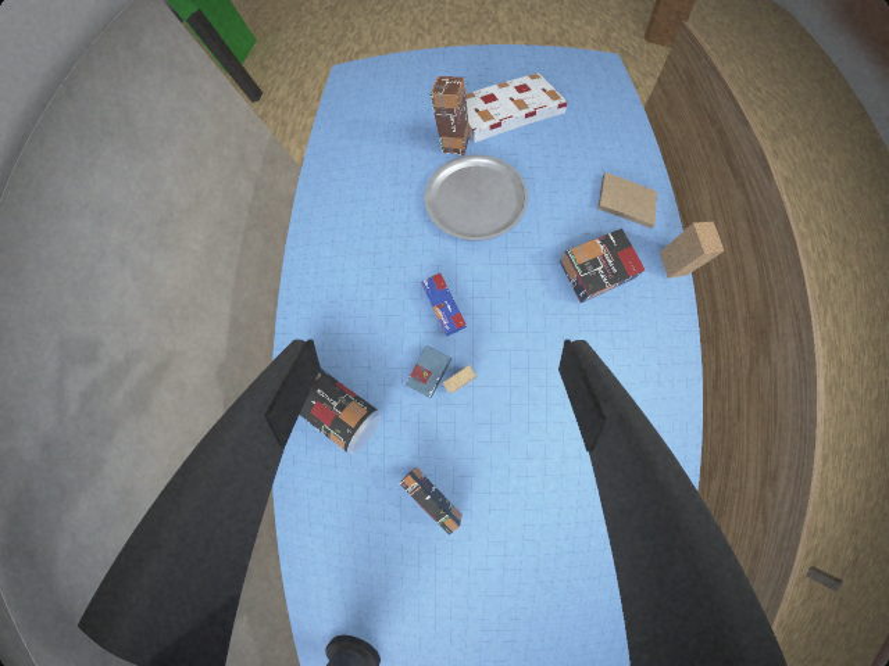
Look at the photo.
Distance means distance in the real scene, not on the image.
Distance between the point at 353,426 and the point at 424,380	102 mm
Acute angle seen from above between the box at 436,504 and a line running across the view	47°
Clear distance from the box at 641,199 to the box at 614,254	41 mm
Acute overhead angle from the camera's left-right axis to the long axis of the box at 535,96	25°
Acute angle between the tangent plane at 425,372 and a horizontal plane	0°
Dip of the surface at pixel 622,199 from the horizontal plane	0°
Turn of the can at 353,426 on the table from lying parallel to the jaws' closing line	32°
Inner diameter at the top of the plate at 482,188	138 mm
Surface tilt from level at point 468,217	0°
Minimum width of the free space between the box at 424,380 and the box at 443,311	23 mm
